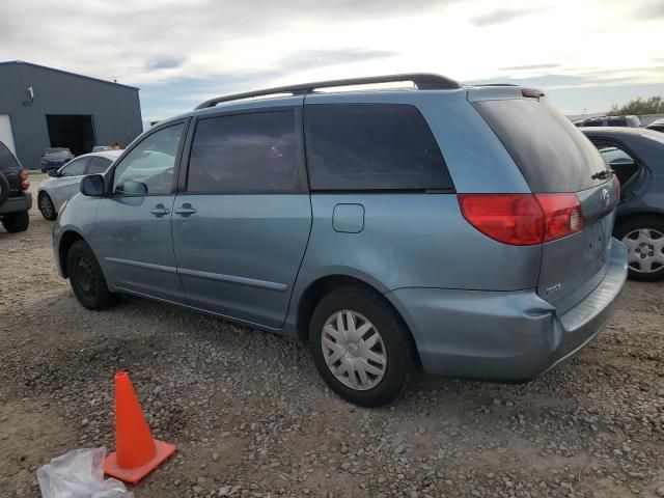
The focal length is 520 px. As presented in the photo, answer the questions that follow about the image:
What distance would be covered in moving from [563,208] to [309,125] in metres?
1.49

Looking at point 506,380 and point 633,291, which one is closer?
point 506,380

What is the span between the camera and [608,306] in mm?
2850

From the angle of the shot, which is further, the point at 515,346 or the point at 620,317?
the point at 620,317

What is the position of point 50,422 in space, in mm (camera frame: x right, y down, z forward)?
(-1685, 1039, 3102)

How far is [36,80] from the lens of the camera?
107ft

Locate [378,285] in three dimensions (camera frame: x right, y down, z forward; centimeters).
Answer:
(24, 19, 271)

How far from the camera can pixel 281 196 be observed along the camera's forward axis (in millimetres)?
3158

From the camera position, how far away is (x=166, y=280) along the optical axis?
13.2 ft

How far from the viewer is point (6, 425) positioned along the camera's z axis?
10.2 feet

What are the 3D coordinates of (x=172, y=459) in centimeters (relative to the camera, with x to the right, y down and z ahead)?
(-83, 109, 270)

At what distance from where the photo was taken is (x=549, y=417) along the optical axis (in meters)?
2.88

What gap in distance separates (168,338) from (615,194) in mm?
3418

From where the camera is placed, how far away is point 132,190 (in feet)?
13.8

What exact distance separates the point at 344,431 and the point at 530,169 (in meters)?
1.69

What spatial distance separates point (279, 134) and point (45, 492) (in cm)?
226

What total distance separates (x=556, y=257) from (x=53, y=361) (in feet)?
11.8

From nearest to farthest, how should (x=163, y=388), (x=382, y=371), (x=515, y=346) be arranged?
(x=515, y=346)
(x=382, y=371)
(x=163, y=388)

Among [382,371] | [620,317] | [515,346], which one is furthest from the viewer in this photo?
[620,317]

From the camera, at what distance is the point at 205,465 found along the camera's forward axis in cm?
264

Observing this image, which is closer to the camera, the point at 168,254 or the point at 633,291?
the point at 168,254

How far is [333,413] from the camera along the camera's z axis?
3043mm

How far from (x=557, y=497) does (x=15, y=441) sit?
2856 mm
